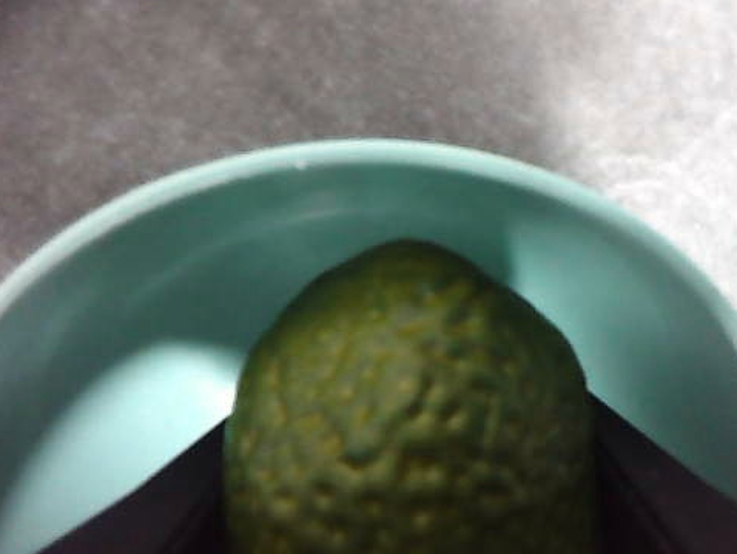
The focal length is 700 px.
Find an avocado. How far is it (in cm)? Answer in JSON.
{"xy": [407, 429], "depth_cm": 7.1}
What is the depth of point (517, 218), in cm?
10.0
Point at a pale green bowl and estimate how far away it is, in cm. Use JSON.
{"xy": [99, 360], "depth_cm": 10.9}
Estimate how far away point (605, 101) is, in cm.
14.0
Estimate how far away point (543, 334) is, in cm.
8.7
